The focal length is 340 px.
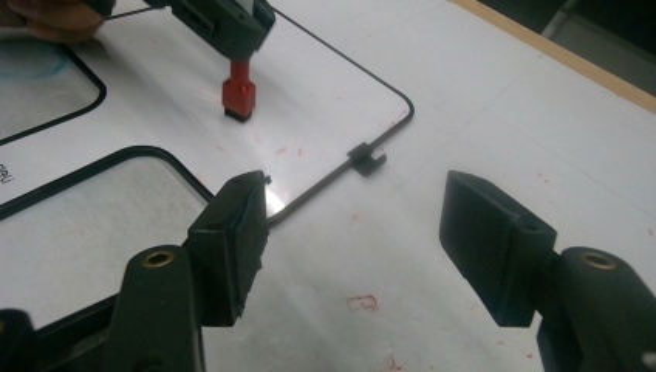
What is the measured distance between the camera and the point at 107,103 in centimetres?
19.4

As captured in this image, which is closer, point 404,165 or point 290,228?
point 290,228

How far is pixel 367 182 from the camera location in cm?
20.0

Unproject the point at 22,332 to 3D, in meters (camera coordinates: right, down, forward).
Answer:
(-0.048, 0.023, 0.052)

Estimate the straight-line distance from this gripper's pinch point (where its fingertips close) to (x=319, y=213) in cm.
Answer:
6.9

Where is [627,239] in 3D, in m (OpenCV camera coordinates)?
(0.192, 0.034, 0.214)

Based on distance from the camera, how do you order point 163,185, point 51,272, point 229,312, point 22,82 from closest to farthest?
point 229,312
point 51,272
point 163,185
point 22,82

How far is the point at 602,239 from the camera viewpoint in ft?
0.685

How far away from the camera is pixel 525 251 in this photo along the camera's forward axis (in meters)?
0.072

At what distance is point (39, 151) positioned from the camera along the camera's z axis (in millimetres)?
167

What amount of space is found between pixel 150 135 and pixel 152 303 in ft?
0.505

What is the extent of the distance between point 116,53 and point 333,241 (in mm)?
190

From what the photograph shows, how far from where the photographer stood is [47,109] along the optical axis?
18.7 centimetres

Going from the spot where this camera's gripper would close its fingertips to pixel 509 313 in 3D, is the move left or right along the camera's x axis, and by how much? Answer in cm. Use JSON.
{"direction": "right", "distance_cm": 3.3}

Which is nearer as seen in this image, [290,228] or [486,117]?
[290,228]

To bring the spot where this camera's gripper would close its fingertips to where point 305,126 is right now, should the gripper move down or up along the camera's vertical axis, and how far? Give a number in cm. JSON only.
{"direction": "up", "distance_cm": 4.4}

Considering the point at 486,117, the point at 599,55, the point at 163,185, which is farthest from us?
the point at 599,55

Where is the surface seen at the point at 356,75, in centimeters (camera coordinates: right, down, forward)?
(2.2, -8.5, 25.9)

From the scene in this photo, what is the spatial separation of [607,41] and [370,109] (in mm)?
1543

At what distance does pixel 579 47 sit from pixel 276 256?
1.663 meters

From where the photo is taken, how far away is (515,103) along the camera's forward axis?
11.21 inches

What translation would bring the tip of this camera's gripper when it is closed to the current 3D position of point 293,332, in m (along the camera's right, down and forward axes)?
(-0.023, 0.056, 0.030)

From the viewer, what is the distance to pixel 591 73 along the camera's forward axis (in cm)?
36.6

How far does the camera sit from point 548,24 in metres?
1.364

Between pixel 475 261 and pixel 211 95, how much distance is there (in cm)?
18.6

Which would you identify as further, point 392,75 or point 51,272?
point 392,75

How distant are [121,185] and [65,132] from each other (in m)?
0.046
